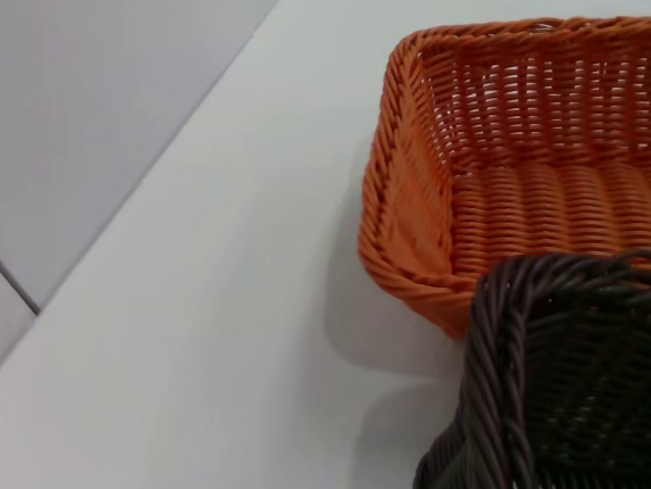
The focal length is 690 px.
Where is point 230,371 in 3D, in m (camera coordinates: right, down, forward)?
(-0.058, 0.077, 0.418)

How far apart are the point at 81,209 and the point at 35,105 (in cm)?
8.4

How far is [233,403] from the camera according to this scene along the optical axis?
1.323 ft

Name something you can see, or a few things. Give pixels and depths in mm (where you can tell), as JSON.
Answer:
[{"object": "brown basket", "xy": [575, 396]}, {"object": "orange basket", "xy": [552, 191], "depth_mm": 453}]

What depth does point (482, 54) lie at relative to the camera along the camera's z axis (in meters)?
0.452

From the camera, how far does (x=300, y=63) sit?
24.37 inches

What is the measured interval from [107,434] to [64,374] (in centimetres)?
5.8

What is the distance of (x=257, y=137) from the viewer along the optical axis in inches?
22.10

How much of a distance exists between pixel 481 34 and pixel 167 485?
1.092 feet

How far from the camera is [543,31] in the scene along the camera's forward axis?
444 millimetres

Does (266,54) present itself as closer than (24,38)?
No

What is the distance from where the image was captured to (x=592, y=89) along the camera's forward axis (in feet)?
1.485

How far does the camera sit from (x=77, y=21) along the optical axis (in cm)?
44.6

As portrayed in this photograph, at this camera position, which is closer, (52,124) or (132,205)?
(52,124)

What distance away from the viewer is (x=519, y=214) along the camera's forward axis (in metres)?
0.444

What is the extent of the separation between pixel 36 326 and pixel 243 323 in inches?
5.63

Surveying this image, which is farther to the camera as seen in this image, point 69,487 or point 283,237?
point 283,237

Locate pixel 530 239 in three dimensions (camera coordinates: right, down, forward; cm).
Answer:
(12.6, -0.3, 43.0)
